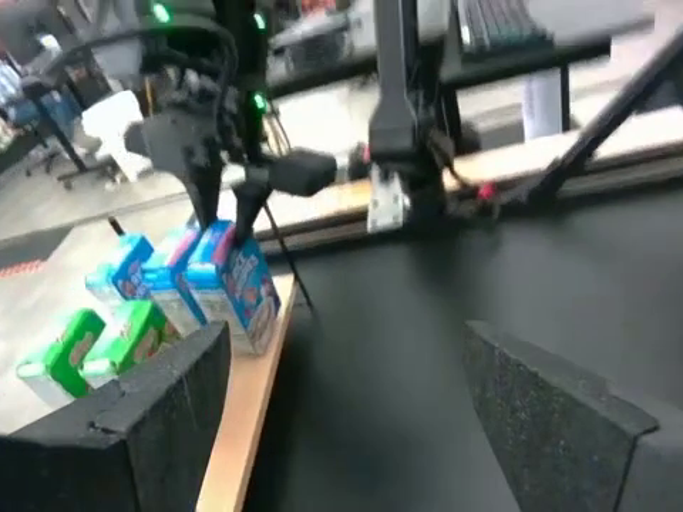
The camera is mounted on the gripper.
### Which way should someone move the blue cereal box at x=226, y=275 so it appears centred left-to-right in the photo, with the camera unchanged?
Right.

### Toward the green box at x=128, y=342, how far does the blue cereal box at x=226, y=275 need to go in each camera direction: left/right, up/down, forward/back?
68 millimetres to the left, then 51 millimetres down, then 59 millimetres back.

